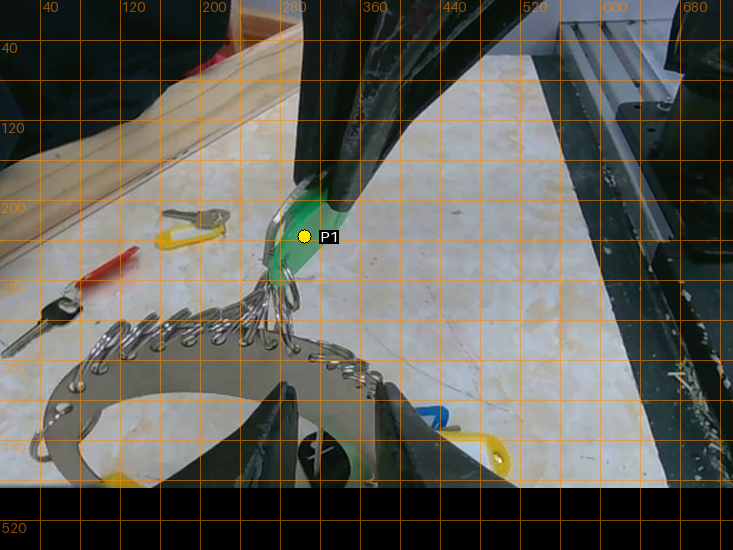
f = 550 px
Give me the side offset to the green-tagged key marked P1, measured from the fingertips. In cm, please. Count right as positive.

-0.8

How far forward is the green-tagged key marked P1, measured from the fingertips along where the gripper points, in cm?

2.2

